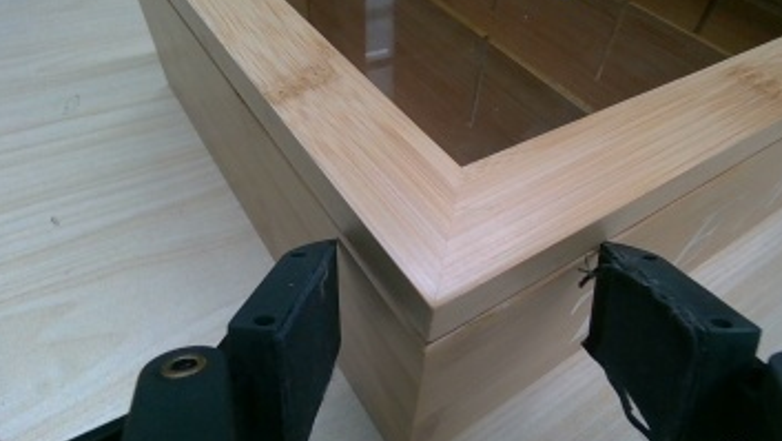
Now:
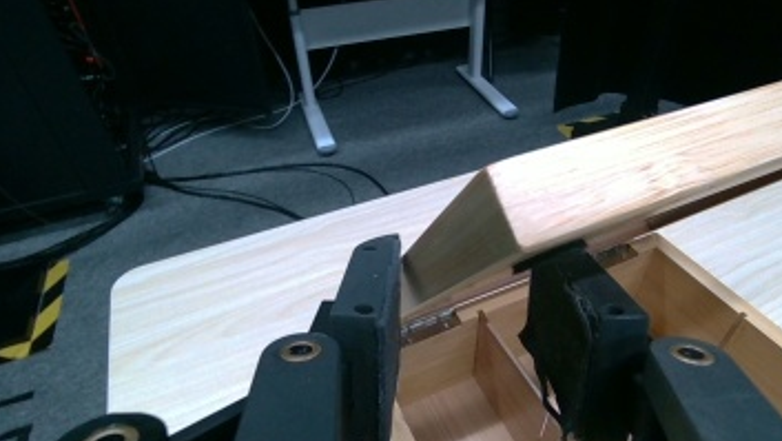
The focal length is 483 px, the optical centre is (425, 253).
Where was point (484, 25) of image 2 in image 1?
out of view
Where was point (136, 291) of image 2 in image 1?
out of view
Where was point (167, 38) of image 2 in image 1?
out of view
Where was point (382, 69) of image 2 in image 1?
out of view
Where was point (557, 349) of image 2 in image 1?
on the gripper
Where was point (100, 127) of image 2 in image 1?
out of view
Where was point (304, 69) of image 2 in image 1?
out of view
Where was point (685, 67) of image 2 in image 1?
out of view
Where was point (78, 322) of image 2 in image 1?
out of view
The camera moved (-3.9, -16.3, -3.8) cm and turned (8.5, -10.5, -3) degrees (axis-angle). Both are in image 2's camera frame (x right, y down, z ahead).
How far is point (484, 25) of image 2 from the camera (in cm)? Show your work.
Match in image 1: out of view, so can't triangulate
Depth by eye ≈ 202.9 cm
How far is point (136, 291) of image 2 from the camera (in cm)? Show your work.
Match in image 1: out of view, so can't triangulate
Depth by eye ≈ 41.1 cm
